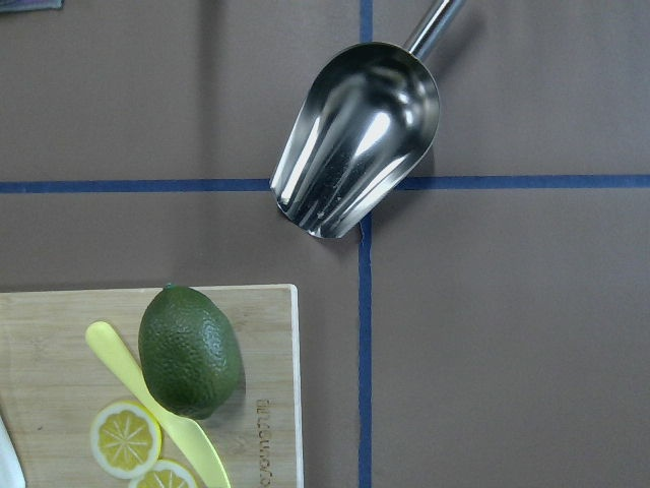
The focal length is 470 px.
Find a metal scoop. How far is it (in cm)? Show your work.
Pixel: (367, 122)
Edge pixels: (312, 234), (413, 31)
Size in pixels = √((413 − 312)² + (234 − 31)²) = 227 px
Actual size ≈ 16.6 cm
Distance = focal length × actual size ÷ size in pixels = 470 × 16.6 ÷ 227 = 34.4 cm
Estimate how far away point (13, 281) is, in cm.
39.6
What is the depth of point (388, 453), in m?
0.36
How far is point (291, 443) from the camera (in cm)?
35.7
